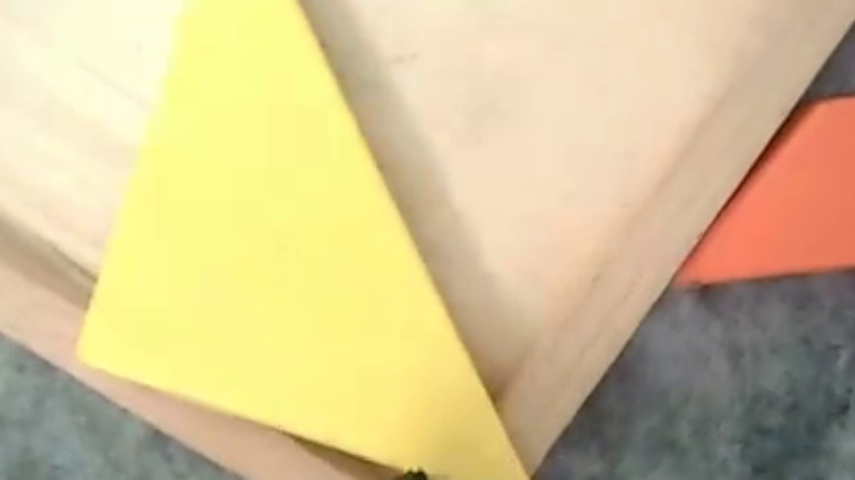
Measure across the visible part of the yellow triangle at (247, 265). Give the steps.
Physical span ≈ 4.9 cm
Opposite edges: (79, 347), (391, 196)
Apparent span = √((391 - 79)² + (347 - 196)²) = 347 px
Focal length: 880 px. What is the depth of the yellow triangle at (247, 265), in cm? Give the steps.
Distance = focal length · physical span / apparent span = 880 · 4.9 / 347 = 12.4 cm
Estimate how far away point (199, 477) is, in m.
0.14
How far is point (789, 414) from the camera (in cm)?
14.9
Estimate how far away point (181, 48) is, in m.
0.12
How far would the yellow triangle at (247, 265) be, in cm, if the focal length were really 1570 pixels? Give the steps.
Distance = focal length · physical span / apparent span = 1570 · 4.9 / 347 = 22.2 cm
